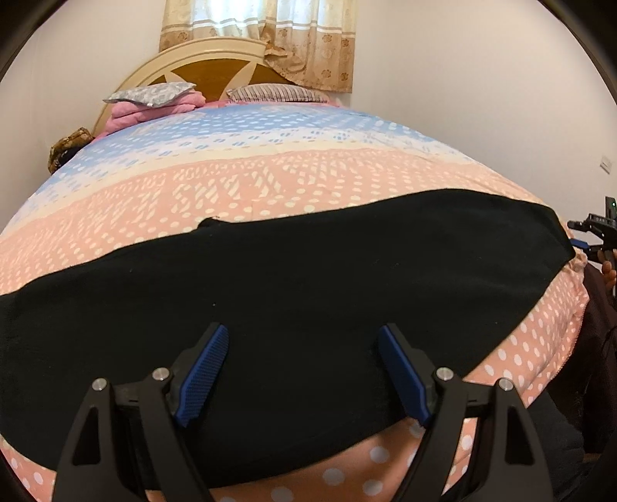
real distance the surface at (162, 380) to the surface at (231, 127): 607 millimetres
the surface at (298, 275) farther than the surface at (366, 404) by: 50 millimetres
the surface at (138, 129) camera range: 683 millimetres
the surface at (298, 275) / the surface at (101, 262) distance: 139 millimetres
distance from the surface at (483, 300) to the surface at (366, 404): 111 millimetres
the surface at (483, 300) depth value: 125 millimetres
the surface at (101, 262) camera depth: 121 millimetres
